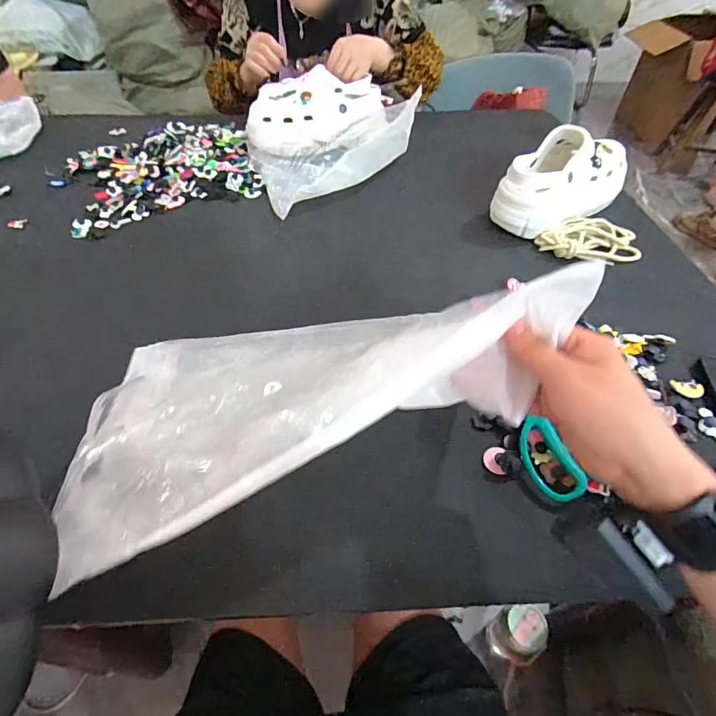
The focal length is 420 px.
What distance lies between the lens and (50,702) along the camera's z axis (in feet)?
2.841

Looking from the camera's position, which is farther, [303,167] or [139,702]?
[139,702]

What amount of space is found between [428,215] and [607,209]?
0.924ft

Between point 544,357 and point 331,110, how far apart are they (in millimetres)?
671

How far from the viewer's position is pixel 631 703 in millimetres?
645

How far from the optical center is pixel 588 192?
0.633m

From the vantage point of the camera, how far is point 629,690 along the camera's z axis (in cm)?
64.8

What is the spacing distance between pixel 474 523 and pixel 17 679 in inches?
11.71

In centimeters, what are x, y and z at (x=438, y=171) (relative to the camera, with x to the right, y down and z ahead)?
(15.4, -35.7, 80.1)

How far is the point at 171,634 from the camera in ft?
3.080

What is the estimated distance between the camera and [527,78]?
52.83 inches

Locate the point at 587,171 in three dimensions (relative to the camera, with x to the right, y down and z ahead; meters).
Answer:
(0.332, -0.271, 0.606)

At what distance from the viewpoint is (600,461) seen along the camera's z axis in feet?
0.807

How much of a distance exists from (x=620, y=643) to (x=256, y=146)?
104.6cm

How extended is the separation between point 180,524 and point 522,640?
2.740ft

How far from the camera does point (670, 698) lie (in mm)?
576

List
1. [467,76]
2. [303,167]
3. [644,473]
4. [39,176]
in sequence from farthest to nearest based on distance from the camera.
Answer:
1. [467,76]
2. [39,176]
3. [303,167]
4. [644,473]

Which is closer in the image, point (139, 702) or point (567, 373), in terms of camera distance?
point (567, 373)

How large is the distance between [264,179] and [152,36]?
213.5 centimetres

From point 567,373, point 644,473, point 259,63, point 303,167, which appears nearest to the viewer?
point 644,473

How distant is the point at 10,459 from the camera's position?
0.233 metres

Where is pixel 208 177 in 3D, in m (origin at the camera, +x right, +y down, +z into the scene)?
(-0.259, -0.313, 0.725)

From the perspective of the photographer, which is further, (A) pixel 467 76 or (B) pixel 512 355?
(A) pixel 467 76
